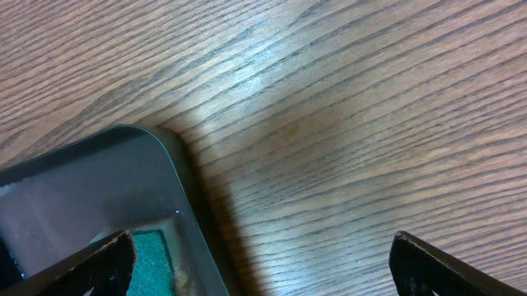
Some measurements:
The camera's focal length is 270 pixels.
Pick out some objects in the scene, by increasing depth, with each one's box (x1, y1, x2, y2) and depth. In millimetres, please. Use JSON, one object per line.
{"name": "dark gray plastic tray", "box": [0, 125, 240, 295], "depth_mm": 203}
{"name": "green sponge", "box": [127, 230, 175, 296], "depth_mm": 204}

